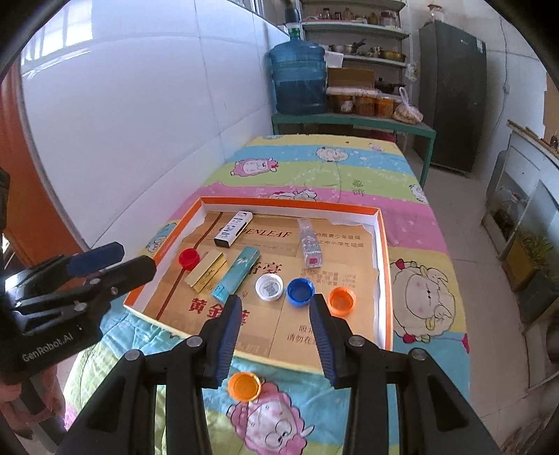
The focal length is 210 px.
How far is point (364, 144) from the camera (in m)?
0.568
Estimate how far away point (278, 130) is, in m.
0.961
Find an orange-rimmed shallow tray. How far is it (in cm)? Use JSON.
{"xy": [382, 245], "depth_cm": 24.6}
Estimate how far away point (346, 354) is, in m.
0.074
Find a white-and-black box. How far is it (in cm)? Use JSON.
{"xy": [233, 228], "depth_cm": 31.2}
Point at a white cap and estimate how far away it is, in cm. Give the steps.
Location: (269, 287)
Edge pixels: (255, 287), (283, 287)
Size in the image = 283 - 255 = 28 px
True size: about 3.2 cm
Depth = focal length * true size / size in the image = 210 * 3.2 / 28 = 24.0 cm
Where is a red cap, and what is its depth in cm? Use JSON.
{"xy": [188, 258], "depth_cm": 28.0}
